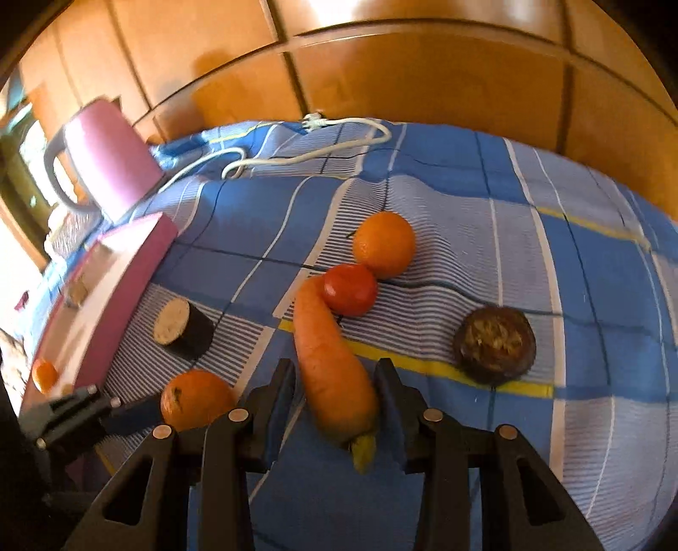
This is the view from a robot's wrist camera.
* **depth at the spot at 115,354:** 0.161 m
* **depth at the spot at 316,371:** 0.105 m
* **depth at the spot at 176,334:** 0.132 m
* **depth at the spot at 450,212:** 0.179 m
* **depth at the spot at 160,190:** 0.355 m
